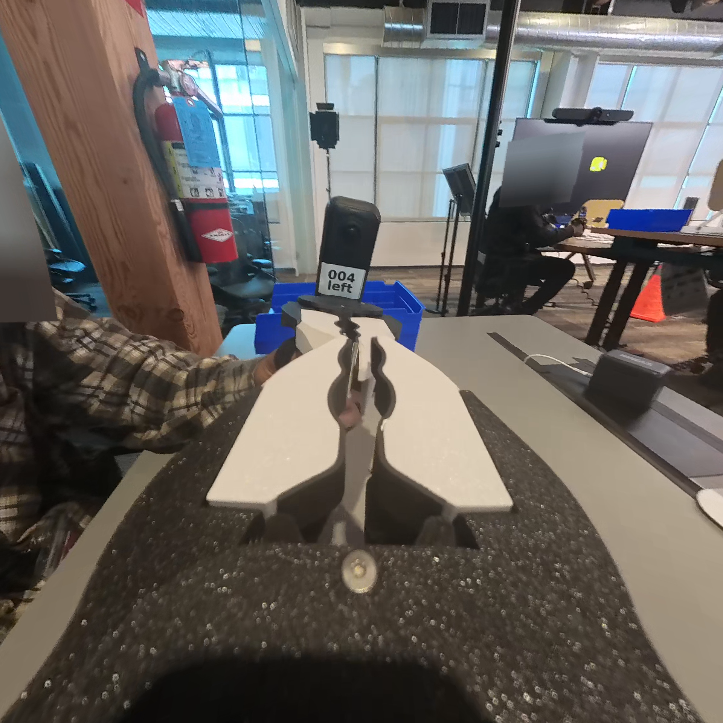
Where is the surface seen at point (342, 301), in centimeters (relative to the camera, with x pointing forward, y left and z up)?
(26.2, 1.7, 5.2)

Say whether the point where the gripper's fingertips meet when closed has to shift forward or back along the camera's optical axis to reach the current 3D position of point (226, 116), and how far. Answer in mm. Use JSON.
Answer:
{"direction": "forward", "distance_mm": 3825}

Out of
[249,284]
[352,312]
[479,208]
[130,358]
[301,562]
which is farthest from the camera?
[249,284]

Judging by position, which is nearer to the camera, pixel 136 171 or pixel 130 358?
pixel 130 358

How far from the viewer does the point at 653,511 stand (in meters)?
0.290

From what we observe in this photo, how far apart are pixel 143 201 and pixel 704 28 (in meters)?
6.510

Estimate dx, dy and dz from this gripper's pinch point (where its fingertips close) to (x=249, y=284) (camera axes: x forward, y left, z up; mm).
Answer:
(2370, 925, 629)

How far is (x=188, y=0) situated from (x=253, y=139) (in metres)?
1.267

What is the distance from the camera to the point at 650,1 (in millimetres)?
3660

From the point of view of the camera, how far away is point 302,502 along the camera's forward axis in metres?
0.067

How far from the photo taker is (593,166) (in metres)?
3.722

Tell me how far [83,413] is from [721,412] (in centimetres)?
262.7

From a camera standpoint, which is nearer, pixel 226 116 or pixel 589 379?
pixel 589 379

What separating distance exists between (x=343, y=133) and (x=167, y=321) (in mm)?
4867

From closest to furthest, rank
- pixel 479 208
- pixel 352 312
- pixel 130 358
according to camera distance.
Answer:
pixel 352 312 → pixel 130 358 → pixel 479 208

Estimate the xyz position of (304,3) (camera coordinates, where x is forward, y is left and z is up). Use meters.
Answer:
(3.355, 0.635, 3.954)

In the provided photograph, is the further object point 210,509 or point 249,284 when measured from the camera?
point 249,284

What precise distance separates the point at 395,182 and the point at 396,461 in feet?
17.899

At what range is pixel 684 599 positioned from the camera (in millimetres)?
225

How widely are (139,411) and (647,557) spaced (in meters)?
0.532

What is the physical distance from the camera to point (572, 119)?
340.9 centimetres

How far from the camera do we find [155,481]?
66mm

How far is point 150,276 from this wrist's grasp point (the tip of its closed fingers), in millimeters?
733

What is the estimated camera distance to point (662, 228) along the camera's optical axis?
63.38 inches

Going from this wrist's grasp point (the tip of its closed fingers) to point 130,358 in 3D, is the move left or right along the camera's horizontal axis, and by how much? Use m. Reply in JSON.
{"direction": "left", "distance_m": 0.286}

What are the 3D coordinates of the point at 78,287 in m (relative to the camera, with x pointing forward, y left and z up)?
(2.910, 2.715, 0.710)

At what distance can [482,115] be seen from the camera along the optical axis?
4416 millimetres
